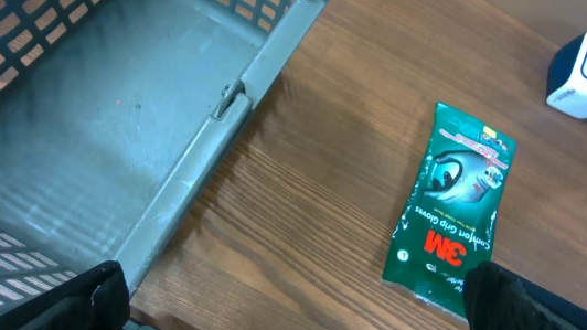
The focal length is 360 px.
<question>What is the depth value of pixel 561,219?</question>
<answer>Around 539mm.</answer>
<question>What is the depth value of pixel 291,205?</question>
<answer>Around 454mm.</answer>
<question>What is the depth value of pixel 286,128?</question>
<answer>Around 486mm.</answer>
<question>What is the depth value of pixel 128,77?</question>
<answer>Around 443mm.</answer>
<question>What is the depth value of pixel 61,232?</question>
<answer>Around 376mm.</answer>
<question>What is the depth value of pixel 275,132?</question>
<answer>Around 480mm.</answer>
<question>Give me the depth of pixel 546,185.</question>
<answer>Around 554mm.</answer>
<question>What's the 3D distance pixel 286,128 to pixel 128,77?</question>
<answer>Around 208mm.</answer>
